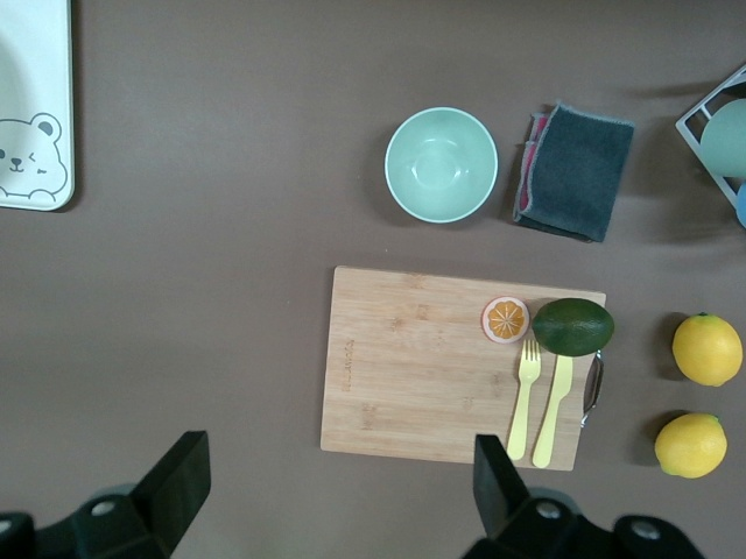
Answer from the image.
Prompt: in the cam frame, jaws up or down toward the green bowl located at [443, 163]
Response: The answer is up.

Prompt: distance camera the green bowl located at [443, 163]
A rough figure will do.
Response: Somewhere near 0.51 m.

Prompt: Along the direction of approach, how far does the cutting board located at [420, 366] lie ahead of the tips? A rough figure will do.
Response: 0.38 m in the pointing direction.

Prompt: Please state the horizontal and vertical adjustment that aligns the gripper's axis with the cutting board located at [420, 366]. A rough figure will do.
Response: The alignment correction needed for the cutting board located at [420, 366] in the gripper's frame is 0.07 m to the right and 0.09 m down.

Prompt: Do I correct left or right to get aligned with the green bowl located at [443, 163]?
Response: It's right for the green bowl located at [443, 163].

